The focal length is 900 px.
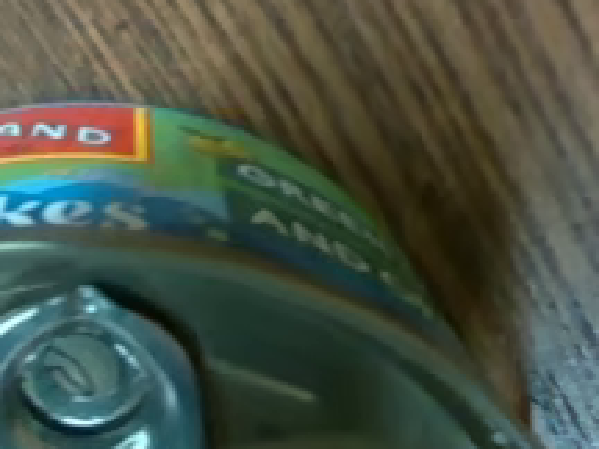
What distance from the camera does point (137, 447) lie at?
0.062 metres

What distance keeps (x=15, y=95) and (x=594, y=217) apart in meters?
0.056

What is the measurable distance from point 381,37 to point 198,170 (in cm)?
2.3

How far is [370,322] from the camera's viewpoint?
6.5 cm

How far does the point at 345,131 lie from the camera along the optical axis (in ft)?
0.286

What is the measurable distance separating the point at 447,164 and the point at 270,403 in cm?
3.4

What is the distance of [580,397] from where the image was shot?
4.10 inches

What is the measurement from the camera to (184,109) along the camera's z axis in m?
0.083

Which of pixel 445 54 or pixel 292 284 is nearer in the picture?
pixel 292 284

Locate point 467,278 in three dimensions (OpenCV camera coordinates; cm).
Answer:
(1.6, 0.5, 9.6)

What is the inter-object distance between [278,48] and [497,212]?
2.7cm

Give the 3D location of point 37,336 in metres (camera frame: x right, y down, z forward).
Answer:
(-0.017, 0.008, 0.059)

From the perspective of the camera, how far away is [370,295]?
0.222 feet

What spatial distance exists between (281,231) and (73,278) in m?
0.016

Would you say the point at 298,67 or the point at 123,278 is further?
the point at 298,67

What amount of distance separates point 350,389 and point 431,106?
0.032 m

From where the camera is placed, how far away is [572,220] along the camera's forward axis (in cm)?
9.6

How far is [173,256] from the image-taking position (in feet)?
0.199

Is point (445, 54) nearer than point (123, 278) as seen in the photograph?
No

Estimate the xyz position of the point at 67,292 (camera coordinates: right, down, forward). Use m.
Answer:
(-0.016, 0.005, 0.060)

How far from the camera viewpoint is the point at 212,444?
0.064 m
